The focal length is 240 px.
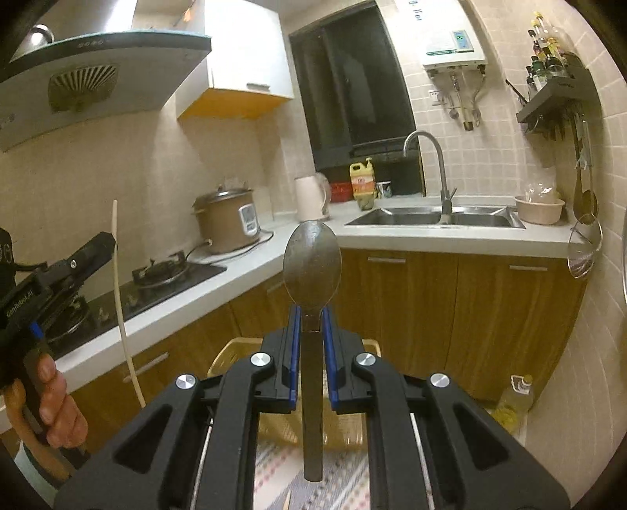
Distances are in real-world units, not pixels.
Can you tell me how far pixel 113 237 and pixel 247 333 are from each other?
630 mm

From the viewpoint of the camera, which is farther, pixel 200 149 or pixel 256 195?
pixel 256 195

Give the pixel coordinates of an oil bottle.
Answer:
(513, 404)

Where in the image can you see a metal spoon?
(312, 266)

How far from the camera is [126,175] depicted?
801 mm

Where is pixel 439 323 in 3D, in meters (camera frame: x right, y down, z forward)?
(0.461, 0.245, 0.772)

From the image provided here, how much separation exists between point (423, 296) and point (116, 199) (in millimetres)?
1309

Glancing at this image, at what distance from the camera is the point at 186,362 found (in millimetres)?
533

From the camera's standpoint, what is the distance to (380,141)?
127.4 centimetres

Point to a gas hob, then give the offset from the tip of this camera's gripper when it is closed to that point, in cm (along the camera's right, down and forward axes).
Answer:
(165,274), offset (-50.5, 2.8, 58.3)

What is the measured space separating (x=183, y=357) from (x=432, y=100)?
1.510 metres

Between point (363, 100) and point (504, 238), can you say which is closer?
point (504, 238)

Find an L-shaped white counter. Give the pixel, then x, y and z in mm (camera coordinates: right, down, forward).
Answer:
[431,235], at (371, -65, 694)

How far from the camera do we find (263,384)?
7.1cm

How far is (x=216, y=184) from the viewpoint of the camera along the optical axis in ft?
3.940

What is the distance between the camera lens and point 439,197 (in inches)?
44.87

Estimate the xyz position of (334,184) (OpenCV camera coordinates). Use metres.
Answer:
(0.136, -0.465, 1.521)

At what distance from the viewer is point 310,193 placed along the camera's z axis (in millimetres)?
1142

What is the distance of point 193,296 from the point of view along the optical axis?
0.559 metres

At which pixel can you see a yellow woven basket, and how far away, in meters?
(231, 353), 0.282 meters

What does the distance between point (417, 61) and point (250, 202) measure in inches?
45.87

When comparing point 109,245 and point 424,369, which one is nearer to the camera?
point 109,245

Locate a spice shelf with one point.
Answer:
(557, 98)
